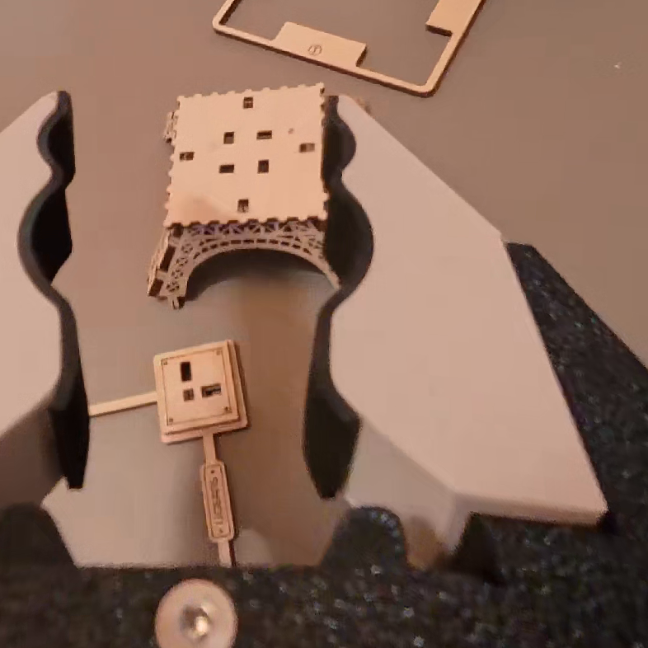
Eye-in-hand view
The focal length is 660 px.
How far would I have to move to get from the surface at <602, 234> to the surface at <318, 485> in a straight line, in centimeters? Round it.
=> 15 cm
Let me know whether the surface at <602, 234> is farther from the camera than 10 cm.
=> yes
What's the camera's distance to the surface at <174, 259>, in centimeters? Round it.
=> 20 cm
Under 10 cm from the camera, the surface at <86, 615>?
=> yes
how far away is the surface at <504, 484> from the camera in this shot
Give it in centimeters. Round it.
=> 7 cm
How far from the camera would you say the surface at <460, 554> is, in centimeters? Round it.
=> 7 cm
